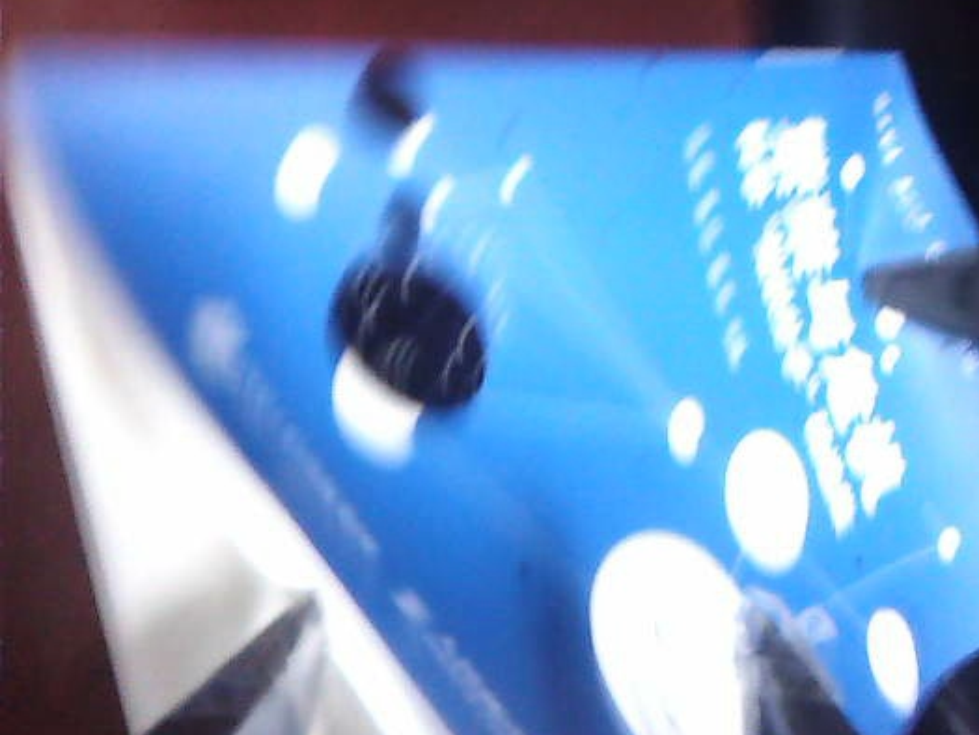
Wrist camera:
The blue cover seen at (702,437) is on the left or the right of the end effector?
Right, that's it.
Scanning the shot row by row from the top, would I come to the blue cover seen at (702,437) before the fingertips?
Yes.
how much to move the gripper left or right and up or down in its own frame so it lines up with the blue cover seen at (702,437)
It's 0.033 m right and 0.067 m down.
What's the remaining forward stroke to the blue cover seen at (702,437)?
The blue cover seen at (702,437): 0.119 m.
